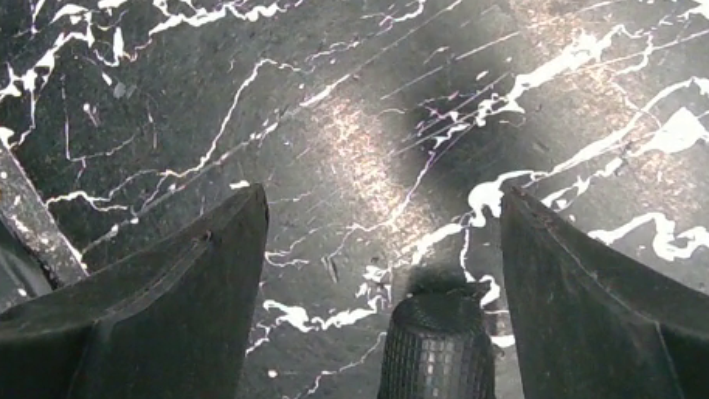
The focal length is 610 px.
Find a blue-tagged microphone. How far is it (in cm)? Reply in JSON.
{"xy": [436, 382], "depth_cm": 21.6}
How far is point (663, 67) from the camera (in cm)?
23.1
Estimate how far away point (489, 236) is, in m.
0.250
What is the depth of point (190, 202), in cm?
27.2
